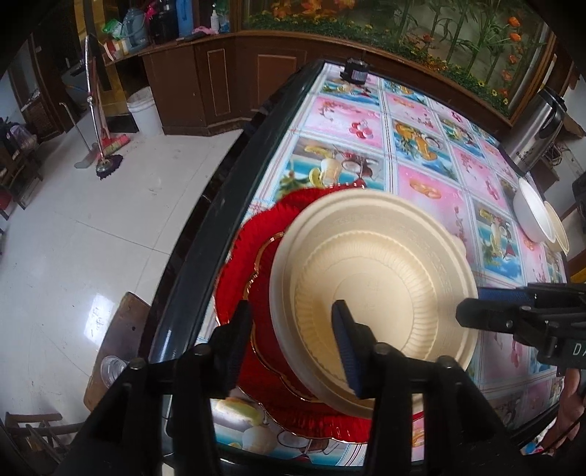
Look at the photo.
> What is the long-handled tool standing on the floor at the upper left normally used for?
It is normally used for cleaning floors.
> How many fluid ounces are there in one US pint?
There are 16 US fluid ounces in one US pint.
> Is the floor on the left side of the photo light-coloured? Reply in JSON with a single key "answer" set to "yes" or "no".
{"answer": "yes"}
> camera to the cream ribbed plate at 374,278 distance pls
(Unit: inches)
6.3 inches.
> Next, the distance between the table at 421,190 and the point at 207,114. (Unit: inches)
57.6 inches.
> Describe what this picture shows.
A black gripper reaches over a table with a colourful patterned covering, where a large cream ribbed dish sits on a red scalloped plate, with a pale tiled floor and wooden cabinets behind.
